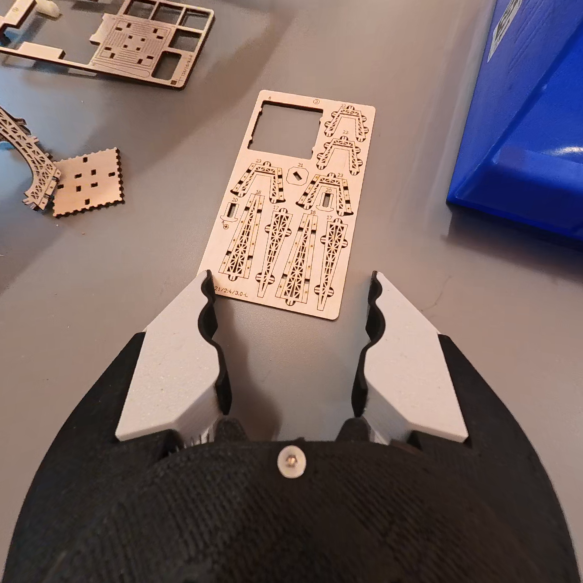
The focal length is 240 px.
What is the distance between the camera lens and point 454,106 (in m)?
0.185

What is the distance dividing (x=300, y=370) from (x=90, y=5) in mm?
370

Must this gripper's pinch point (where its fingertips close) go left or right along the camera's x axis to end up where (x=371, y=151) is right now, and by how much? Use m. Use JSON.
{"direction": "right", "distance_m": 0.057}

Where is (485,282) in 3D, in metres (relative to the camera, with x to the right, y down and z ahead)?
(0.118, -0.005, 0.149)

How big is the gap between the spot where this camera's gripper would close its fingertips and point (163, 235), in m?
0.089

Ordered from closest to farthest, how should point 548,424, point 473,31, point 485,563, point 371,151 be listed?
point 485,563, point 548,424, point 371,151, point 473,31

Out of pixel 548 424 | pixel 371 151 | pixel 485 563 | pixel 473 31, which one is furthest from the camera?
pixel 473 31

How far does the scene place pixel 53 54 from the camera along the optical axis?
0.205m

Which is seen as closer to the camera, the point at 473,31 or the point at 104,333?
the point at 104,333

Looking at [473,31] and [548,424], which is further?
[473,31]

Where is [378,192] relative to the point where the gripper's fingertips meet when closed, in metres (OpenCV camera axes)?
(0.060, -0.053, 0.015)

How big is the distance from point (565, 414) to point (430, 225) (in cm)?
12.5

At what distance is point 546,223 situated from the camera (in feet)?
0.430

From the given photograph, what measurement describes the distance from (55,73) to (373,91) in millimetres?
261

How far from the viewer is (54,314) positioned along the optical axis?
15.0 centimetres

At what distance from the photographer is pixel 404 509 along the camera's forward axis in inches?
1.71

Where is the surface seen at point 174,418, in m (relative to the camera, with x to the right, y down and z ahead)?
(-0.029, 0.032, 0.061)

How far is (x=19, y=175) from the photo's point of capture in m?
0.178

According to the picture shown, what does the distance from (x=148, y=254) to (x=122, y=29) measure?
212 millimetres

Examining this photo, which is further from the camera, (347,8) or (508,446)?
(347,8)

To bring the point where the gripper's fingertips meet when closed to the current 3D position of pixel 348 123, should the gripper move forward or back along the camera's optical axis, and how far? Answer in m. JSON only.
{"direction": "forward", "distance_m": 0.029}

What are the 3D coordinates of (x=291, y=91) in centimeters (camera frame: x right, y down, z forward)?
(0.0, -15.7, 19.3)

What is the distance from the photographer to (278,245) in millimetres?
157

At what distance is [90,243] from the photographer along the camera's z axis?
0.162 m

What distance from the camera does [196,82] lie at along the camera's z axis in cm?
19.8

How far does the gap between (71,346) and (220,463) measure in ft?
0.493

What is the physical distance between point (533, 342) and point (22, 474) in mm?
286
